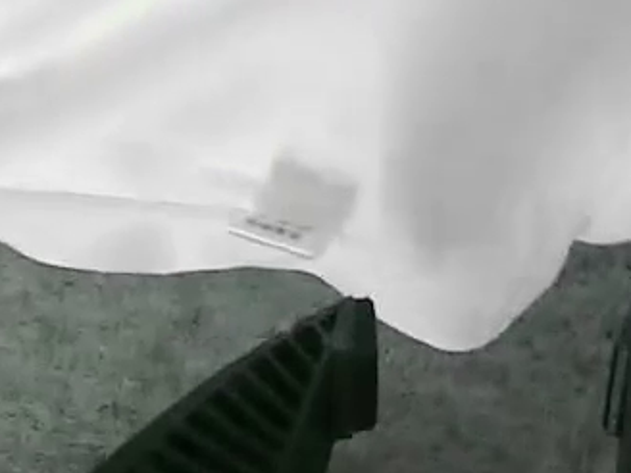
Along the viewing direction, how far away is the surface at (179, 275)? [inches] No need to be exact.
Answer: 8
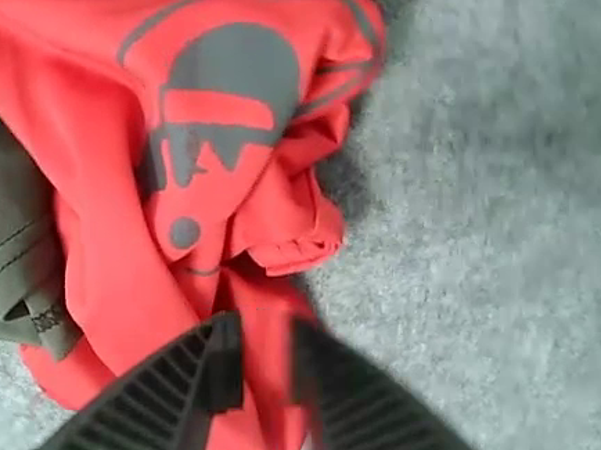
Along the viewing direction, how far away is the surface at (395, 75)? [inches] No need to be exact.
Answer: 9
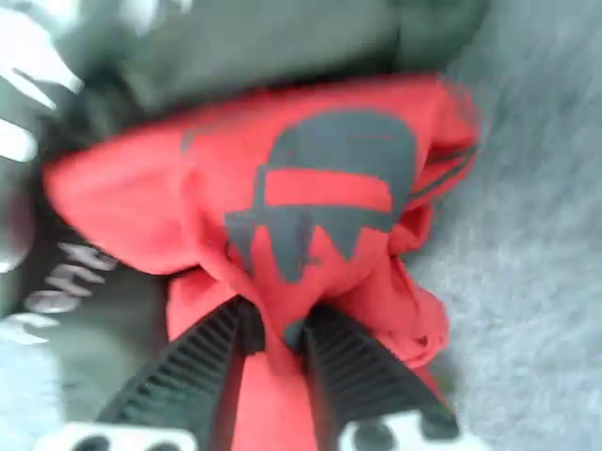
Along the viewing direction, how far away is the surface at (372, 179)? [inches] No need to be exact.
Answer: 4
